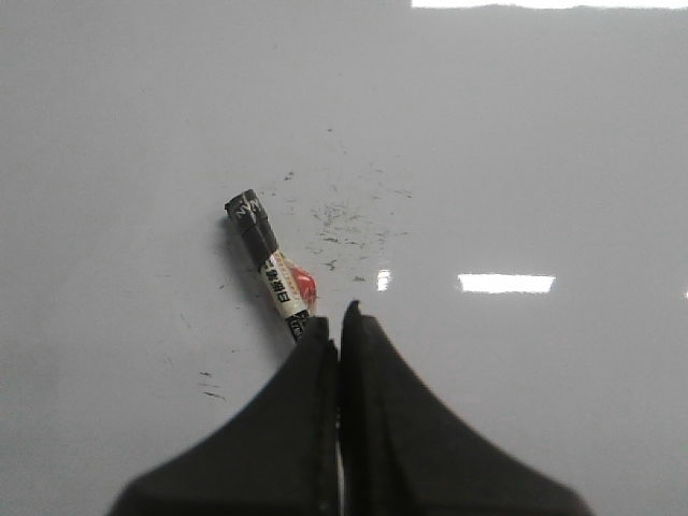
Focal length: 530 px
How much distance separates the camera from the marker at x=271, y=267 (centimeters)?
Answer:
31.1 centimeters
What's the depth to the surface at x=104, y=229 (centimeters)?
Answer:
34.0 centimeters
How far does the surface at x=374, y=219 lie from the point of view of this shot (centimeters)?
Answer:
34.3 centimeters
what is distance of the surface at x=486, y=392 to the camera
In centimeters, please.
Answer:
32.2 centimeters
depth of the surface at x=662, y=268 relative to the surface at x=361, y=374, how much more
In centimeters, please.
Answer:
24.2 centimeters
